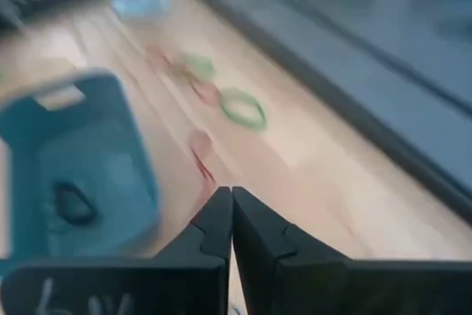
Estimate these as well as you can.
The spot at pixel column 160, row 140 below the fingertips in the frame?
no
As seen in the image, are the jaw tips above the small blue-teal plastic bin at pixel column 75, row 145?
no
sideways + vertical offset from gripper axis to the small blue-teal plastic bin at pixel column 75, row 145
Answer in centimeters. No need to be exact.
17 centimeters to the left and 6 centimeters down
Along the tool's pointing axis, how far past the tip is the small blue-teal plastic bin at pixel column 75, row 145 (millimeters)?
244 millimeters
